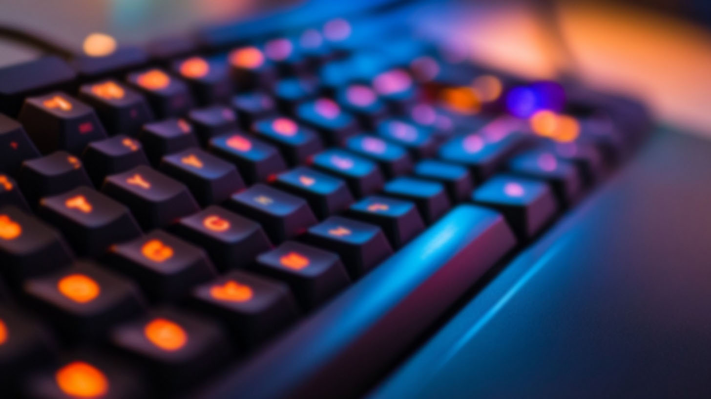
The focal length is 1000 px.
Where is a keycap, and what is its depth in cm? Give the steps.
Location: (84, 300)
Edge pixels: (27, 296), (142, 304)
Apparent size = √((142 - 27)² + (304 - 296)²) = 115 px
Actual size ≈ 1.8 cm
Depth = focal length · actual size / apparent size = 1000 · 1.8 / 115 = 15.7 cm
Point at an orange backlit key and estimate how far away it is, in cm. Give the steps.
Location: (247, 305)
Edge pixels: (193, 292), (296, 316)
Apparent size = √((296 - 193)² + (316 - 292)²) = 106 px
Actual size ≈ 1.7 cm
Depth = focal length · actual size / apparent size = 1000 · 1.7 / 106 = 16.0 cm
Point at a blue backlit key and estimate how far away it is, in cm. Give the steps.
Location: (274, 211)
Edge pixels: (232, 196), (314, 224)
Apparent size = √((314 - 232)² + (224 - 196)²) = 87 px
Actual size ≈ 1.6 cm
Depth = focal length · actual size / apparent size = 1000 · 1.6 / 87 = 18.4 cm
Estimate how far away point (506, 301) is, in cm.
18.6
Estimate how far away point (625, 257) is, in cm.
20.2
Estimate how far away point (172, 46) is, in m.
0.23
